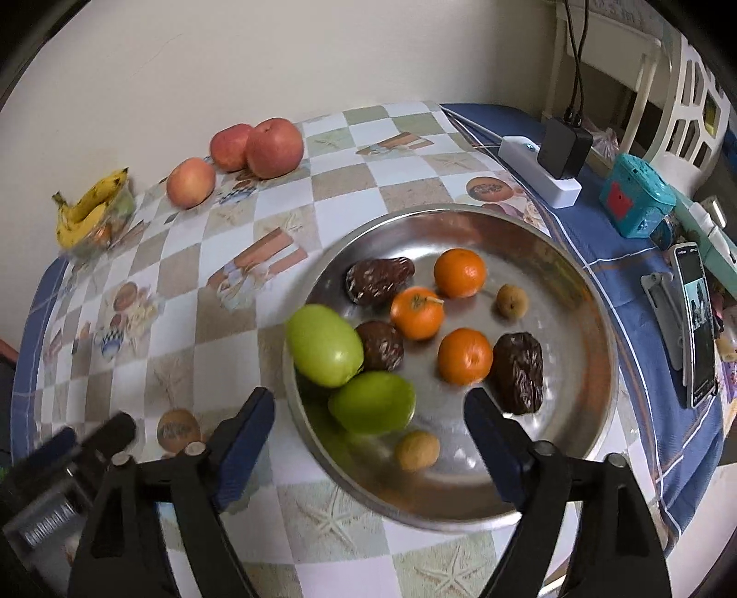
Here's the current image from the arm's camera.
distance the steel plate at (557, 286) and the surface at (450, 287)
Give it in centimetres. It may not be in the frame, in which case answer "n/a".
9cm.
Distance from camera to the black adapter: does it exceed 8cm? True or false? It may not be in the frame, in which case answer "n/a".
True.
